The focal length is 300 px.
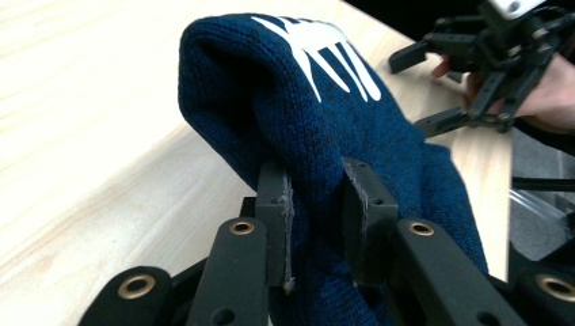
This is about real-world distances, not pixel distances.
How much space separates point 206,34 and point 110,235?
0.457 feet

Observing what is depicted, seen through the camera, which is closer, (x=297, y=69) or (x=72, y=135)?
(x=297, y=69)

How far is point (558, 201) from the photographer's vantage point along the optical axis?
4.095 ft

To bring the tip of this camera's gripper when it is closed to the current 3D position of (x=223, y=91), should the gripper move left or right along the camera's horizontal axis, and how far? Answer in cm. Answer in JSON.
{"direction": "left", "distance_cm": 3.1}

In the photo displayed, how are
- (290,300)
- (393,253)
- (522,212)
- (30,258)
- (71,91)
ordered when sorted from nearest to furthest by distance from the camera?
(393,253) → (290,300) → (30,258) → (71,91) → (522,212)

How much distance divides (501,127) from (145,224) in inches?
11.06

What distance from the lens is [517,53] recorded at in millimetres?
248

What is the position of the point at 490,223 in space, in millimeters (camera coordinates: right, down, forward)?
(174, 52, 251)

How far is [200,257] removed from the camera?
0.175 m

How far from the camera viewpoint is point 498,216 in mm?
257

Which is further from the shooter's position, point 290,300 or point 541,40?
point 541,40

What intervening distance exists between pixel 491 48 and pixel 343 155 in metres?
0.239

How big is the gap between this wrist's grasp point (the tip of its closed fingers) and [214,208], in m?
0.102

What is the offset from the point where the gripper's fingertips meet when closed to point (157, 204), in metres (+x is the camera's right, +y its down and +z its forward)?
(-0.092, 0.019, 0.072)

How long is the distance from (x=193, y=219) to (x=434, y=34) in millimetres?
304

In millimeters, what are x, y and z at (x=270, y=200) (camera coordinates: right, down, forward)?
(-5, 10, 79)

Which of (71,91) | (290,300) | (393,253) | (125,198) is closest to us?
(393,253)

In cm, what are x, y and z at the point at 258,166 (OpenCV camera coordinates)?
(-1.1, 0.1, 10.8)

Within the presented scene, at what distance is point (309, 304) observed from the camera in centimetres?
9.9

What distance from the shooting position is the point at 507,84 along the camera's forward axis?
253 mm

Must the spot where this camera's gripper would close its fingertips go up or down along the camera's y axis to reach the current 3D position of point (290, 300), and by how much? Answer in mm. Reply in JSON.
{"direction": "down", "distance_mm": 39}

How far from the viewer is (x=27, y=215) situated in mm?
163

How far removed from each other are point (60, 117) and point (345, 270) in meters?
0.213

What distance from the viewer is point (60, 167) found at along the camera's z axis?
18.2 centimetres

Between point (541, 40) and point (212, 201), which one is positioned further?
point (541, 40)

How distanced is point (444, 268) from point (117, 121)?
22.2 centimetres

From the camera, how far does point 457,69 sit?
327 mm
